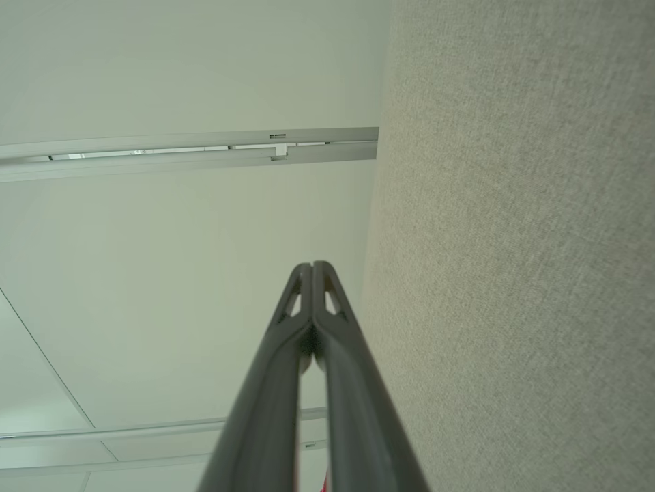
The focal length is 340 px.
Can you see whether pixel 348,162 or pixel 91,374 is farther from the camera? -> I'd go with pixel 91,374.
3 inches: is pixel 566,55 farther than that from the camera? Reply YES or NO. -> YES
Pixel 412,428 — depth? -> It's roughly 13.7 inches from the lens.
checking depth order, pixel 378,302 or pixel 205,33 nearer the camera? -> The nearer one is pixel 378,302.
